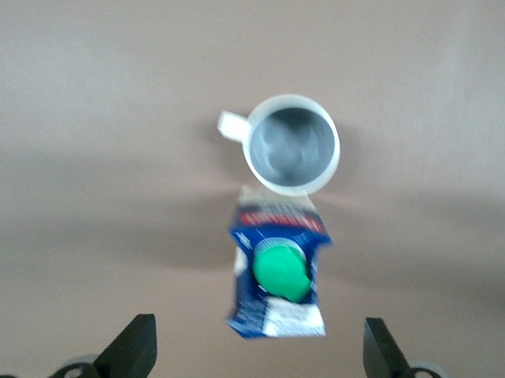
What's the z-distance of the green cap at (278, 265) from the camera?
240 millimeters.
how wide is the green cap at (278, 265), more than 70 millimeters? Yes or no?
No.
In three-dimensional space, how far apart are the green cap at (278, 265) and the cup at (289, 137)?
190 millimeters.
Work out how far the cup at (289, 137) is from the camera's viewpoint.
391 millimeters.
